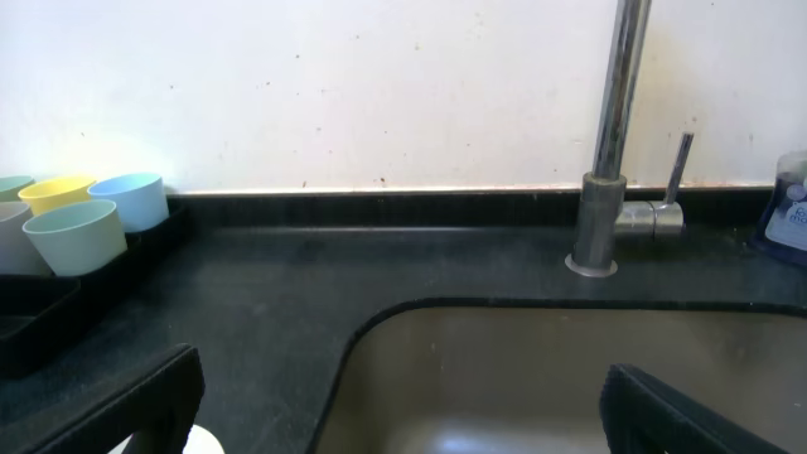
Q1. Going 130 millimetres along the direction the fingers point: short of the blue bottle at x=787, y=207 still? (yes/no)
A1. yes

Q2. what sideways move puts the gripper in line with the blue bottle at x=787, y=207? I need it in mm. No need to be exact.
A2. 330 to the right

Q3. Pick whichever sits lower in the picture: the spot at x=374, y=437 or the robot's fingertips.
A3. the spot at x=374, y=437

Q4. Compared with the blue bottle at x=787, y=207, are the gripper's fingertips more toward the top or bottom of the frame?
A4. bottom

